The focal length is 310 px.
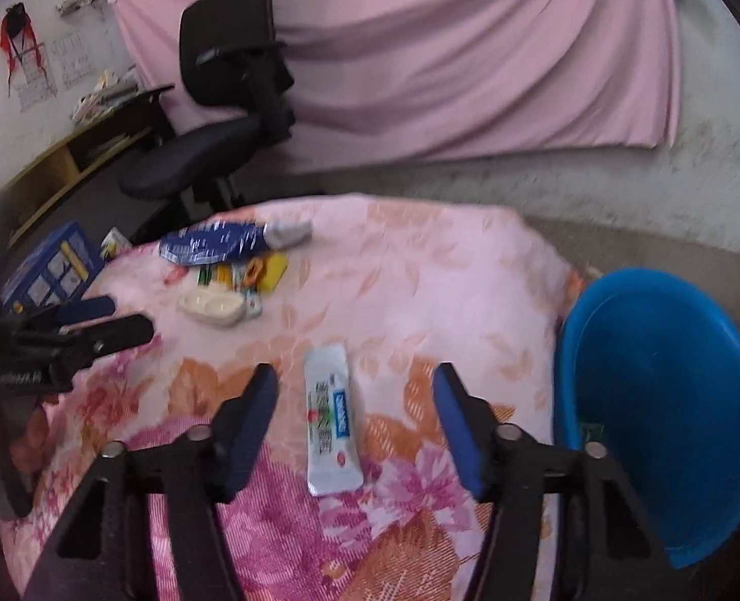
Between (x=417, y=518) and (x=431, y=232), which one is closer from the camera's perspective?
(x=417, y=518)

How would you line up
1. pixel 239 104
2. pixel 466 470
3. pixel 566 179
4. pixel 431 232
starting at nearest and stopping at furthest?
pixel 466 470 → pixel 431 232 → pixel 239 104 → pixel 566 179

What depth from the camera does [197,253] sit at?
0.236m

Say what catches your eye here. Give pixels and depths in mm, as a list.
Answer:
- floral-cloth worktop [408, 285]: 198 mm

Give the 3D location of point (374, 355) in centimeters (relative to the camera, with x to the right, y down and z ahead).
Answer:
(0.2, 2.8, 16.1)

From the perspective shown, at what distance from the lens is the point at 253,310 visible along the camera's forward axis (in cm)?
20.2

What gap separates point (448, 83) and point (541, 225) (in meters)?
0.581

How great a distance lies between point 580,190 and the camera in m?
0.874

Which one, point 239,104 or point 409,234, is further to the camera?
point 239,104

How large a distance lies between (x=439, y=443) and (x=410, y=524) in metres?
0.037

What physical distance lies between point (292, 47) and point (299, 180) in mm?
531

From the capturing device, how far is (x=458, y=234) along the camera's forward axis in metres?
0.228

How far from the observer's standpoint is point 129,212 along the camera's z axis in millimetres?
1044

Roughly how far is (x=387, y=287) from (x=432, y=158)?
0.827m

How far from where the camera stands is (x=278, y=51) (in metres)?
0.556

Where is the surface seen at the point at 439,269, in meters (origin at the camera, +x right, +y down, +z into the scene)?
(0.046, -0.020, 0.203)

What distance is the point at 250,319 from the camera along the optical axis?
0.197 m

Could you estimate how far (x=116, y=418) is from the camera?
13.0cm
